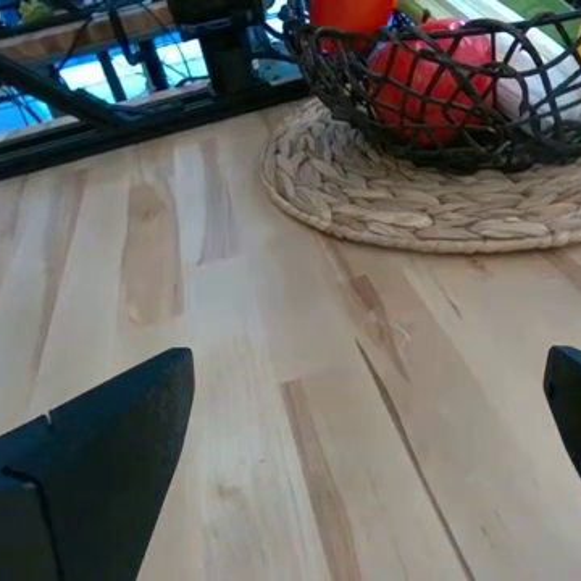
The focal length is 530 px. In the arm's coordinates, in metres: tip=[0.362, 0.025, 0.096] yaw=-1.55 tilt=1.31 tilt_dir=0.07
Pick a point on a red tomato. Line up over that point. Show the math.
Red tomato: pixel (441, 73)
Where the gripper would land: below the image
Offset right in the image ≈ 0.049 m
Offset up in the image ≈ 0.246 m
Image right, in the arm's axes = (cos(yaw), sin(yaw)) = (cos(-1.55), sin(-1.55)) = (0.021, -1.000)
Image up, in the arm's axes = (-sin(yaw), cos(yaw)) = (1.000, 0.021)
Move = offset right * image right + offset up * image up = 0.049 * (0.021, -1.000) + 0.246 * (1.000, 0.021) = (0.247, -0.044) m
New position = tip + move = (0.362, 0.025) + (0.247, -0.044) = (0.609, -0.019) m
Distance to move = sqrt(0.247^2 + (-0.044)^2) = 0.251 m
Lined up before the move (within 0.02 m)? 0.251 >= 0.02, so no
